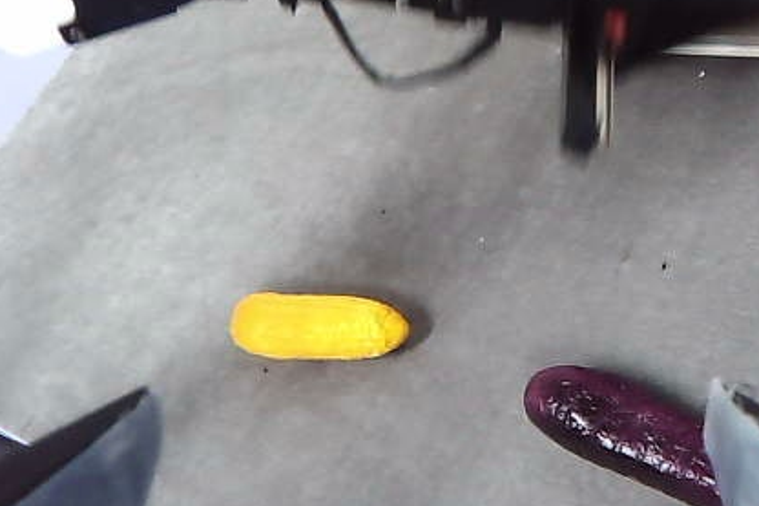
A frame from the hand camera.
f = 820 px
Q: From the camera's view, which side of the corn at (272,324) should you push, right or left, to slide it away from the eggplant at (608,419)?
A: right
Q: If the camera image is displayed rotated a half-turn, which side, left or right, would the eggplant at (608,419) be on relative to the corn at (272,324)?
A: left
Q: Calling sorted(objects, key=lambda o: o.y) on pixel coordinates with y pointing down, which is first, the eggplant at (608,419) or the corn at (272,324)?
A: the corn
